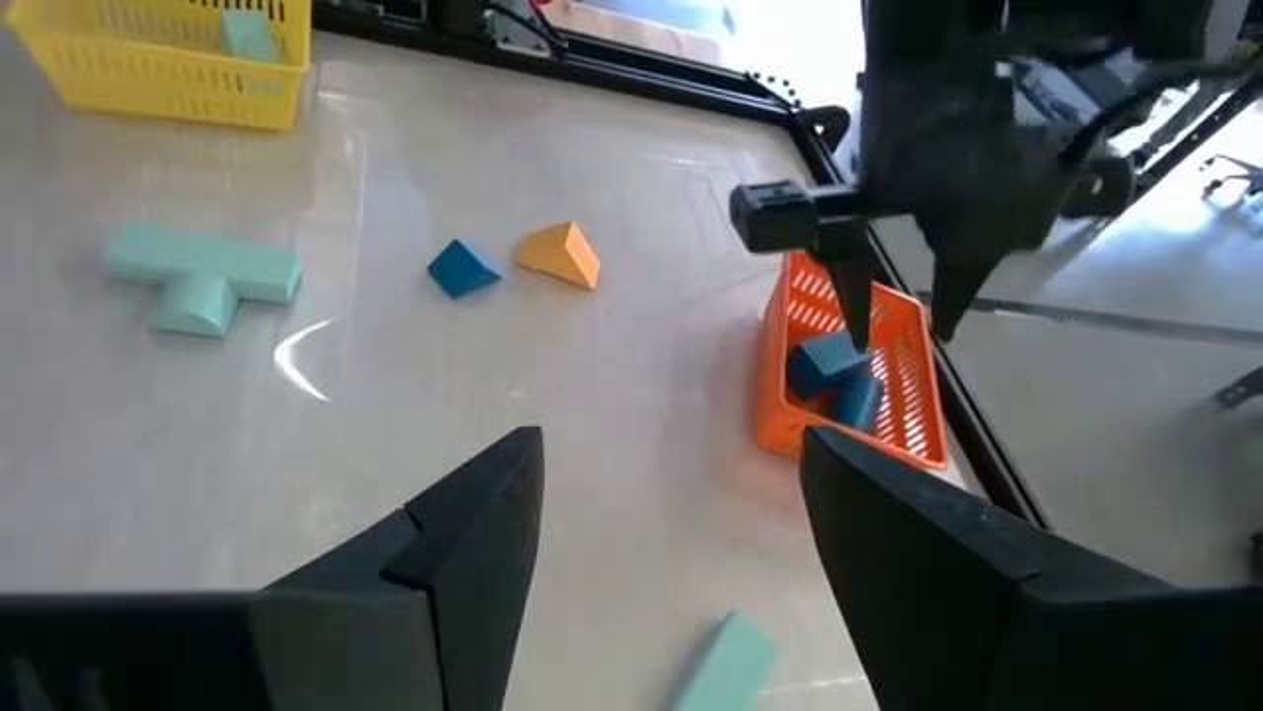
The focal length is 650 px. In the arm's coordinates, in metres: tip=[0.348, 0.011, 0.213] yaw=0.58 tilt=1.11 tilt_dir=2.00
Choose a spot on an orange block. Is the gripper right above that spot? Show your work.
Orange block: pixel (555, 249)
Where the gripper would land: below the picture
Error right in the picture ≈ -0.004 m
Error up in the picture ≈ 0.278 m
Picture right, in the arm's axes = (cos(yaw), sin(yaw)) = (cos(0.58), sin(0.58)) = (0.836, 0.548)
Picture up, in the arm's axes = (-sin(yaw), cos(yaw)) = (-0.548, 0.836)
Move = error right * picture right + error up * picture up = -0.004 * (0.836, 0.548) + 0.278 * (-0.548, 0.836) = (-0.156, 0.230) m
Goal = tip + move = (0.348, 0.011) + (-0.156, 0.230) = (0.192, 0.241) m
Distance to move = sqrt((-0.156)^2 + 0.230^2) = 0.278 m
Lined up (within 0.02 m)? 0.278 >= 0.02, so no
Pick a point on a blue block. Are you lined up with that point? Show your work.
Blue block: pixel (462, 269)
Where the gripper would land: below the picture
Error right in the picture ≈ -0.060 m
Error up in the picture ≈ 0.247 m
Picture right, in the arm's axes = (cos(yaw), sin(yaw)) = (cos(0.58), sin(0.58)) = (0.836, 0.548)
Picture up, in the arm's axes = (-sin(yaw), cos(yaw)) = (-0.548, 0.836)
Move = error right * picture right + error up * picture up = -0.060 * (0.836, 0.548) + 0.247 * (-0.548, 0.836) = (-0.186, 0.174) m
Goal = tip + move = (0.348, 0.011) + (-0.186, 0.174) = (0.162, 0.185) m
Distance to move = sqrt((-0.186)^2 + 0.174^2) = 0.255 m
Lined up (within 0.02 m)? 0.255 >= 0.02, so no
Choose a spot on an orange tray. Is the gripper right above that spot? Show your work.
Orange tray: pixel (804, 315)
Where the gripper would land: below the picture
Error right in the picture ≈ 0.189 m
Error up in the picture ≈ 0.284 m
Picture right, in the arm's axes = (cos(yaw), sin(yaw)) = (cos(0.58), sin(0.58)) = (0.836, 0.548)
Picture up, in the arm's axes = (-sin(yaw), cos(yaw)) = (-0.548, 0.836)
Move = error right * picture right + error up * picture up = 0.189 * (0.836, 0.548) + 0.284 * (-0.548, 0.836) = (0.002, 0.341) m
Goal = tip + move = (0.348, 0.011) + (0.002, 0.341) = (0.350, 0.352) m
Distance to move = sqrt(0.002^2 + 0.341^2) = 0.341 m
Lined up (within 0.02 m)? 0.341 >= 0.02, so no
